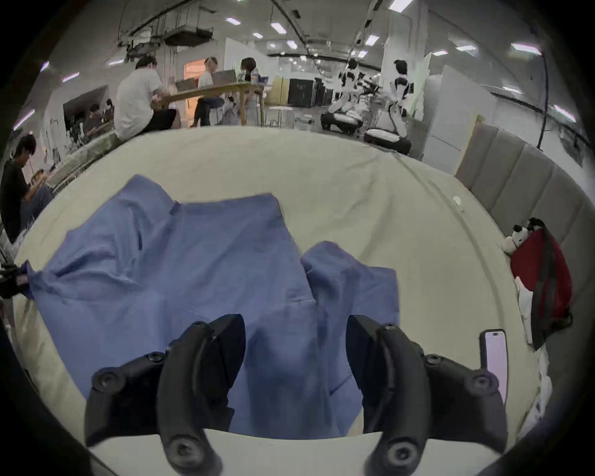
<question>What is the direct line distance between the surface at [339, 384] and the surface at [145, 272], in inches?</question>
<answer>Approximately 9.1 in.</answer>
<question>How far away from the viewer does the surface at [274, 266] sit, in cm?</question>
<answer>Approximately 17.8 cm.</answer>
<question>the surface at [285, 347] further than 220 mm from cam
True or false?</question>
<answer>False.</answer>
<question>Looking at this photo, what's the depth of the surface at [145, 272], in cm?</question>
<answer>Approximately 15.4 cm.</answer>
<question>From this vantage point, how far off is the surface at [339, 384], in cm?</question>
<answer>Approximately 10.6 cm.</answer>
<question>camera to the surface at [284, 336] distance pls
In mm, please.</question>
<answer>Approximately 122 mm.</answer>
